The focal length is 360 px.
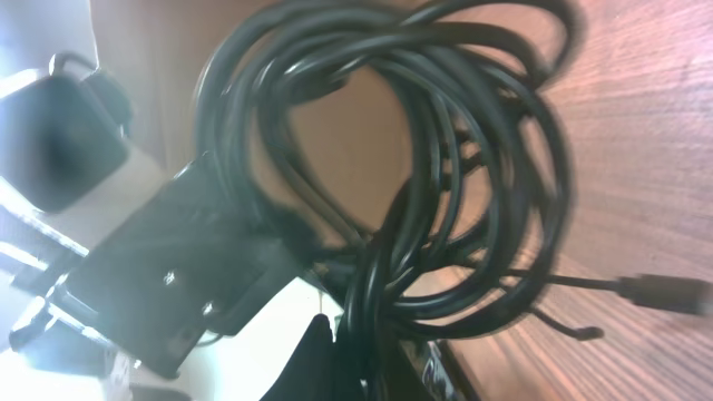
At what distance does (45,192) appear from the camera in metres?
0.133

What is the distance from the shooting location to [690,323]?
0.188 m

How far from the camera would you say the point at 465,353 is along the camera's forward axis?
495 millimetres

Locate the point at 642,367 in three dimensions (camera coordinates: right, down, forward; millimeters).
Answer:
(175, 101, 217)

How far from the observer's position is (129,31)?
0.863m

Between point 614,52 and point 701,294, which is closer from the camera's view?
point 701,294

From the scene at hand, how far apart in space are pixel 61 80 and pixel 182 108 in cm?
84.9

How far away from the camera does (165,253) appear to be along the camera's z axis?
13.3cm

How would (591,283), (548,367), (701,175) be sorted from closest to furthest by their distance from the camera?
(701,175) < (591,283) < (548,367)

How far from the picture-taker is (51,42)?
2.636 feet

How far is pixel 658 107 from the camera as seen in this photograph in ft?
0.674

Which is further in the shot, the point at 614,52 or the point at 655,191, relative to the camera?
the point at 614,52

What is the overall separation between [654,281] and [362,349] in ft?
0.714

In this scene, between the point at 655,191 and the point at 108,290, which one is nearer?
the point at 108,290

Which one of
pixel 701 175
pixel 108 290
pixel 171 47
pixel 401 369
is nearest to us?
pixel 401 369

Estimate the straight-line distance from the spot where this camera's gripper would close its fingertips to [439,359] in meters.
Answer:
0.510

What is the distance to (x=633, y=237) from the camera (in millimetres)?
223

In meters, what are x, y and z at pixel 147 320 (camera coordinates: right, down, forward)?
(-0.081, 0.048, 0.142)

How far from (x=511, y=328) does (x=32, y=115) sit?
0.405 m

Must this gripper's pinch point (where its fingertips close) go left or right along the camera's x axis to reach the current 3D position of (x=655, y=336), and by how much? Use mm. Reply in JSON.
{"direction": "right", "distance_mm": 176}

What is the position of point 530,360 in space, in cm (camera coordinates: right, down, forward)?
(16.7, 15.1, 33.6)

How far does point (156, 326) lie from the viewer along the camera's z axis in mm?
143

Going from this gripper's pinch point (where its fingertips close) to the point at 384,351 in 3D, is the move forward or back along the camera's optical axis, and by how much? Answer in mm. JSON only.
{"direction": "back", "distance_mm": 24}

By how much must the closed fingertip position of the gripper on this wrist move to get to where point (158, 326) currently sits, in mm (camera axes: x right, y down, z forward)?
(-77, 16, 49)

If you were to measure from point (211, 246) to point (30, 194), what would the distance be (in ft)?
0.223

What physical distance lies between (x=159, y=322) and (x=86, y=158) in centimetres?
7.1

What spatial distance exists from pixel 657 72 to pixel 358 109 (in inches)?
27.78
